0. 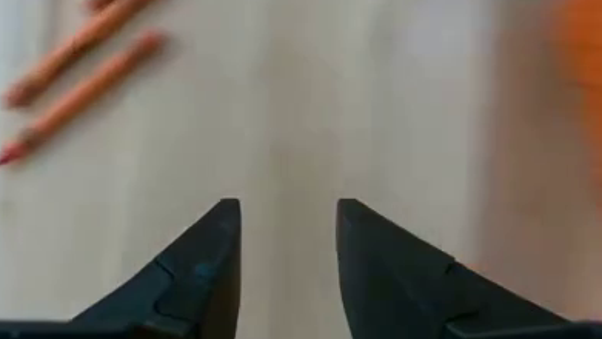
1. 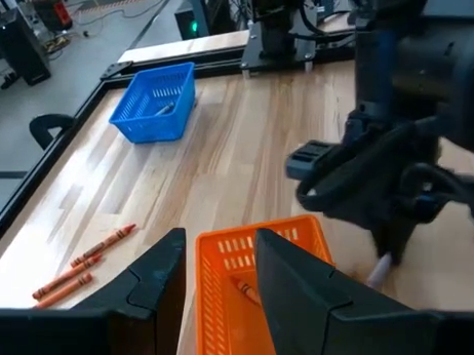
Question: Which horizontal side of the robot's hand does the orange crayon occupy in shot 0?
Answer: left

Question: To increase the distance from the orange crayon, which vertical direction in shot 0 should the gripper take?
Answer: down

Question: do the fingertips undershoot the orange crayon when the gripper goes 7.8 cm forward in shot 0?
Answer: yes

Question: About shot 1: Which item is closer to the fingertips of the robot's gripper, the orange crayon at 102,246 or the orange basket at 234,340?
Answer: orange basket

